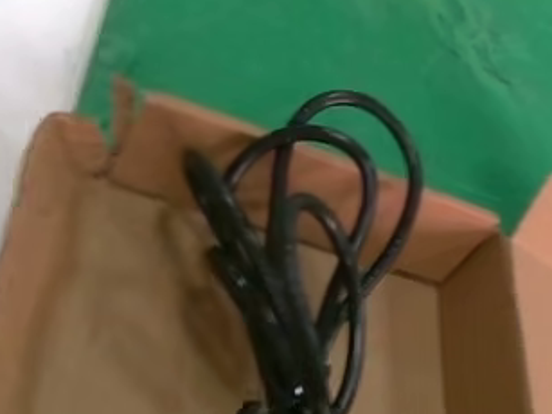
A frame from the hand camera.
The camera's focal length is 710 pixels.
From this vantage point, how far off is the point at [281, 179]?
approx. 28.3 cm

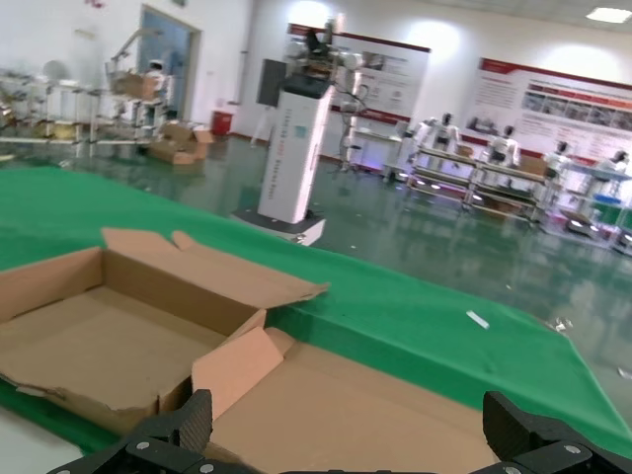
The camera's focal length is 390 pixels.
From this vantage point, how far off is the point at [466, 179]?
approx. 576.2 cm

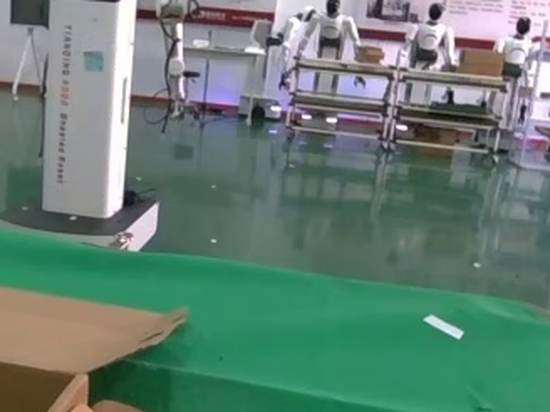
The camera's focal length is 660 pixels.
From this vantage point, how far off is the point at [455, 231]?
approx. 398.3 cm

